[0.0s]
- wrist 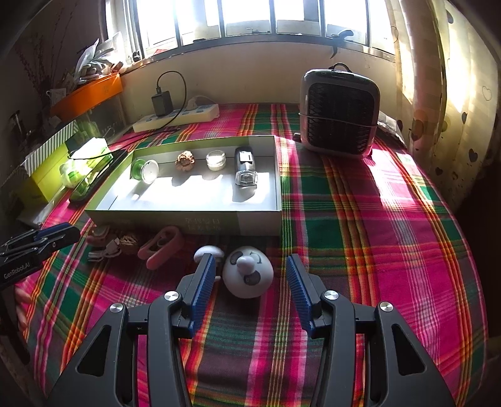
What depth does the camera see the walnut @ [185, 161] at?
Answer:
The depth is 25.1 cm.
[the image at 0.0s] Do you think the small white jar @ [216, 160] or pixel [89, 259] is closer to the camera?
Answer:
The closer one is pixel [89, 259].
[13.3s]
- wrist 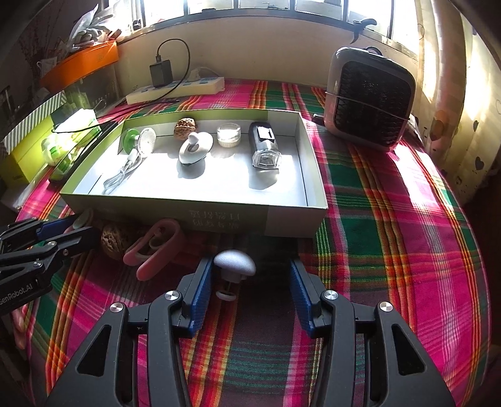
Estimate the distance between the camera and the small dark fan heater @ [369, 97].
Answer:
It's 16.6 cm away.
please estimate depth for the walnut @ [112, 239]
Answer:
Roughly 11.1 cm from the viewpoint.
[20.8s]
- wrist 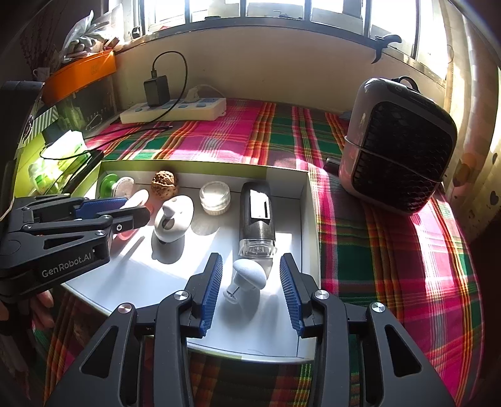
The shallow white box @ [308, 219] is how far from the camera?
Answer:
Approximately 14.2 cm.
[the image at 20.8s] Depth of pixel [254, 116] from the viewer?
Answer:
I'd estimate 33.8 cm.
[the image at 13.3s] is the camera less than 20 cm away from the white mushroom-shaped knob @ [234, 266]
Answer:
yes
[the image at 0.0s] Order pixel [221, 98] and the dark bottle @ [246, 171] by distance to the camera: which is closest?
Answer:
The dark bottle @ [246, 171] is in front.
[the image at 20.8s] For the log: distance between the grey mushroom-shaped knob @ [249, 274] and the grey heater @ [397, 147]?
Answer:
Somewhere around 16.2 cm.
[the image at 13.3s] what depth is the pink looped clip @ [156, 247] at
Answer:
11.8 cm or so.
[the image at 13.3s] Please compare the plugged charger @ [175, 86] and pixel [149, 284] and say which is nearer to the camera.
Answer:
Pixel [149, 284] is the nearer one.
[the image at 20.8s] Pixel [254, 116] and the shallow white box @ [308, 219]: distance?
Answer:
Just about 27.4 cm.
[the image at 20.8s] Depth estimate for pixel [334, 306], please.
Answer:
Maybe 6.8 cm.
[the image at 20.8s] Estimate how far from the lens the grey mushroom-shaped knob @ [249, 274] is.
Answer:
Looks like 11.2 cm.
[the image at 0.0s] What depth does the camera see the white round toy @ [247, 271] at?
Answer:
I'd say 13.7 cm.
